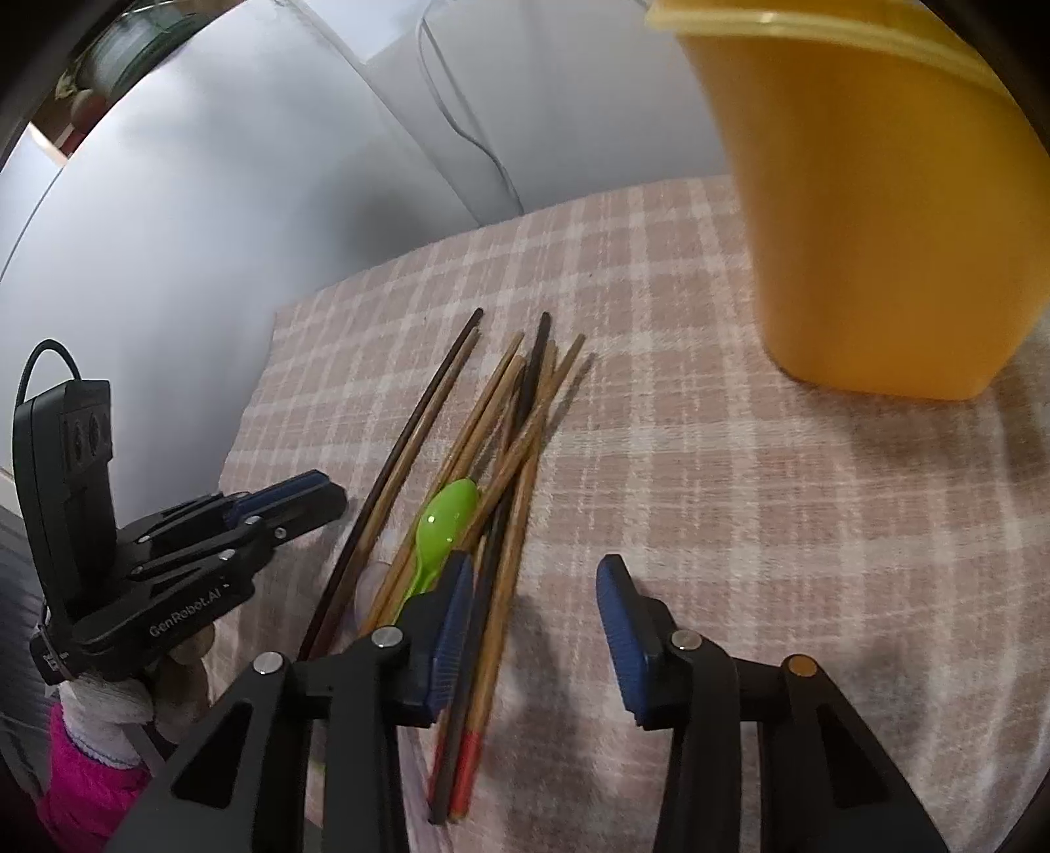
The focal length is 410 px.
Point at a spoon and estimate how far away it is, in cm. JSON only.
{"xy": [447, 512], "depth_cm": 16.2}
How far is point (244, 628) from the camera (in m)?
0.219
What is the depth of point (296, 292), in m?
0.389
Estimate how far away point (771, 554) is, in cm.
11.6
